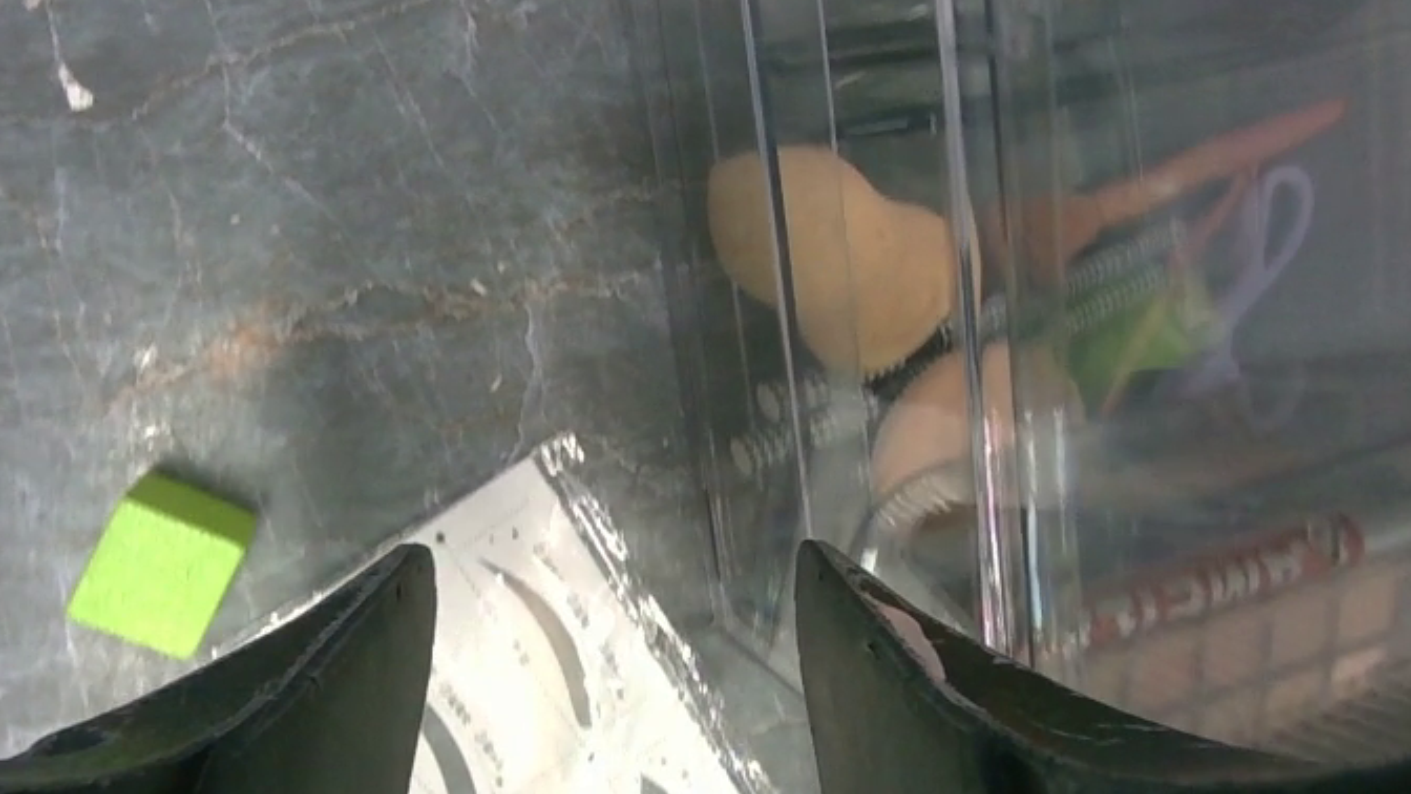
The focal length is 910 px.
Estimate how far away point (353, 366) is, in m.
0.197
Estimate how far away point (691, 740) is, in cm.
23.7
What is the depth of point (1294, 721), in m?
0.215
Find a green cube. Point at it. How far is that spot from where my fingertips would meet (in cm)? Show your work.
Where the fingertips would meet: at (610, 565), depth ≈ 14.9 cm
Green cube: at (160, 570), depth ≈ 16.9 cm
Ahead = object depth - fingertip depth = 16.9 - 14.9 = 2.0 cm
Right of the fingertips ≈ -8.4 cm
Down from the fingertips ≈ 0.4 cm
Total distance = √(ahead² + right² + down²) = √(2.0² + (-8.4)² + 0.4²) = 8.6 cm
